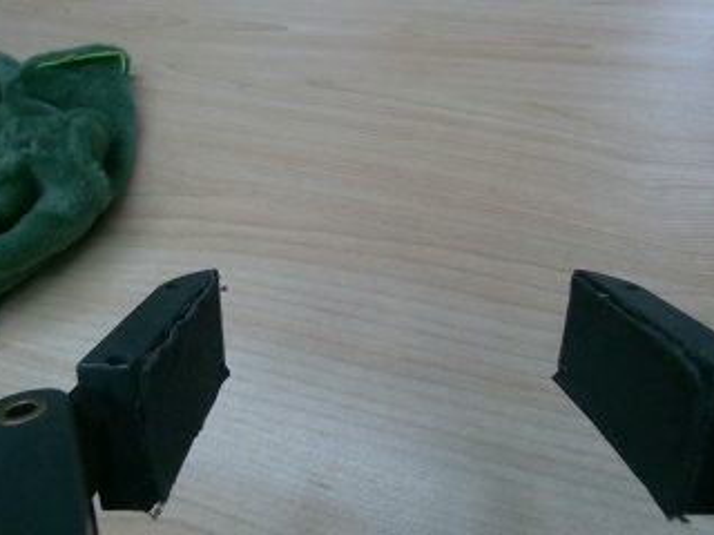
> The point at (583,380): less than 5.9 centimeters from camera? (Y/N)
N
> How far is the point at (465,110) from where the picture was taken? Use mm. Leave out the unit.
233
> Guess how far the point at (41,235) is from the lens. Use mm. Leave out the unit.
175
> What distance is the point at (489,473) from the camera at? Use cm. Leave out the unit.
13.5
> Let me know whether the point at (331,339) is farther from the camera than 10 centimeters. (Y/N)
Y
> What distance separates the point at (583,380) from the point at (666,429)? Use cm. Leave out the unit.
2.1
